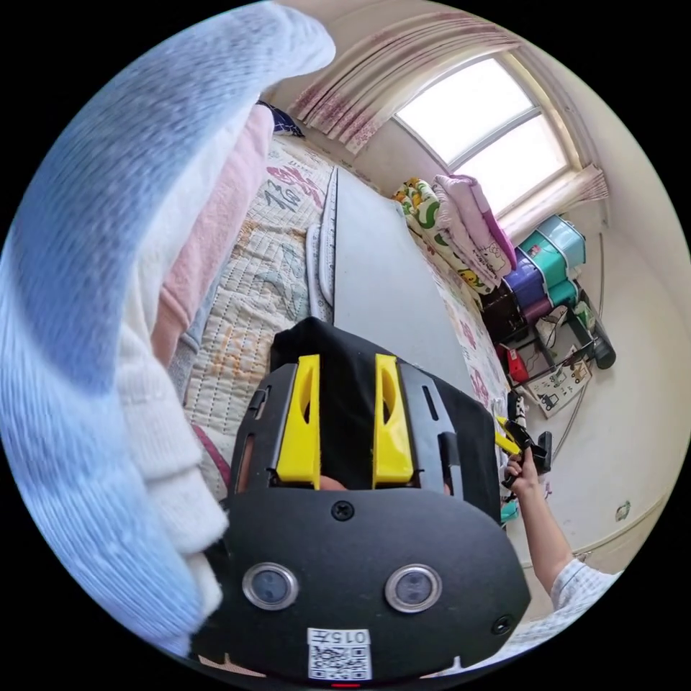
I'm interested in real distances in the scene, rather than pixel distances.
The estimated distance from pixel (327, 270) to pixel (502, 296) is 188 centimeters.
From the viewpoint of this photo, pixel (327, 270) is 30 centimeters away.
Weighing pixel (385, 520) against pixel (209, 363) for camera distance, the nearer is pixel (385, 520).
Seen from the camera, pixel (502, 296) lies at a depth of 146 centimeters.
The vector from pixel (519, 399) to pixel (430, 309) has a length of 50 centimeters.
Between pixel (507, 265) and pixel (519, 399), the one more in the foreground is pixel (519, 399).
